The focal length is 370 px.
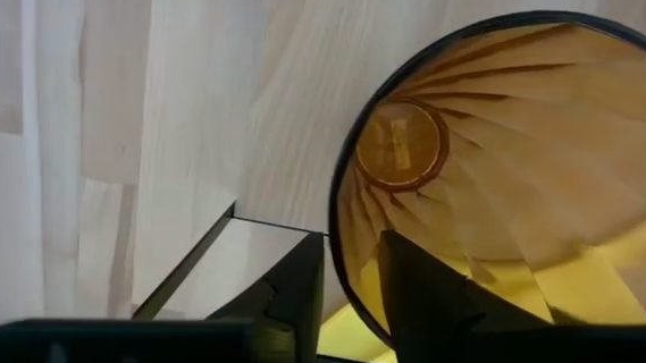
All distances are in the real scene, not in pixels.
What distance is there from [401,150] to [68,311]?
0.319m

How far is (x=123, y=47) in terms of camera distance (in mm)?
268

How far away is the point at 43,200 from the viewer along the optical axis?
29.5cm

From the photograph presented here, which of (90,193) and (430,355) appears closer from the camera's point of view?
(430,355)

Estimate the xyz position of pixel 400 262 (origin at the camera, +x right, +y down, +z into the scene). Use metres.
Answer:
(0.017, 0.018, 0.082)

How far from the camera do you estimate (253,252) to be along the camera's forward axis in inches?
11.99

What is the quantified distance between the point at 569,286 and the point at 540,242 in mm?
46

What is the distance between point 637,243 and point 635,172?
0.193 feet

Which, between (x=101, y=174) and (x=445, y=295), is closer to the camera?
(x=445, y=295)

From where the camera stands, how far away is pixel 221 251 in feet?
0.999

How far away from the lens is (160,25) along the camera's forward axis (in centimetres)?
26.5

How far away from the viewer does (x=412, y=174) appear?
11.32 inches

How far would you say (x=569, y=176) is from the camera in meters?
0.290

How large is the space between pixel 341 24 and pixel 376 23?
25 mm

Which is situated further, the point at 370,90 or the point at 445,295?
the point at 370,90

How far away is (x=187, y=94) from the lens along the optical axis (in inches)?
10.87

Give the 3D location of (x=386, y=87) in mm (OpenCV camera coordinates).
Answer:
(47, -69, 272)

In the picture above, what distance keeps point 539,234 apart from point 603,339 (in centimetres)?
30.6

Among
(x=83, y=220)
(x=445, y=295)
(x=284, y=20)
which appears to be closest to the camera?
(x=445, y=295)

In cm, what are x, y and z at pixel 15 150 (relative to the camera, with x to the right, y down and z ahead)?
(-24.5, -2.5, 28.6)

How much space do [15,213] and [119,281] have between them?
0.101 metres

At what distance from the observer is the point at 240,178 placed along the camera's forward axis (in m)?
0.290

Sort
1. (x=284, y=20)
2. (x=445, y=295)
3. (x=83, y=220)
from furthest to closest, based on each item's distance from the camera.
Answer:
(x=83, y=220), (x=284, y=20), (x=445, y=295)
